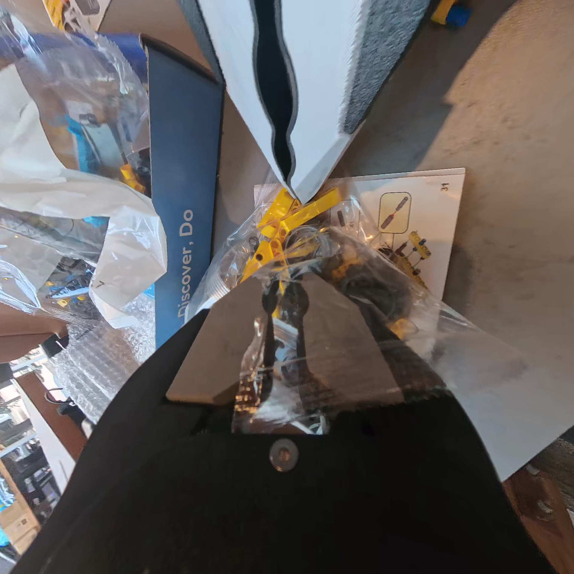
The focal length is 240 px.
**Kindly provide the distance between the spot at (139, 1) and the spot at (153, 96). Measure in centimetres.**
approx. 12.6 centimeters

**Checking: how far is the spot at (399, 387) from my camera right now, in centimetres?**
approx. 6.7 centimeters

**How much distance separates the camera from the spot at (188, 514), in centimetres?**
approx. 4.2 centimeters

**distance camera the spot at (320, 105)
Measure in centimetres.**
approx. 7.9 centimeters

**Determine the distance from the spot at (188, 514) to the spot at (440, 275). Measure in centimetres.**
approx. 14.3 centimeters

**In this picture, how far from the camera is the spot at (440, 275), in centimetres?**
approx. 13.2 centimeters

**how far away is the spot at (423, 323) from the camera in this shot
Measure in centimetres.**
approx. 12.2 centimeters

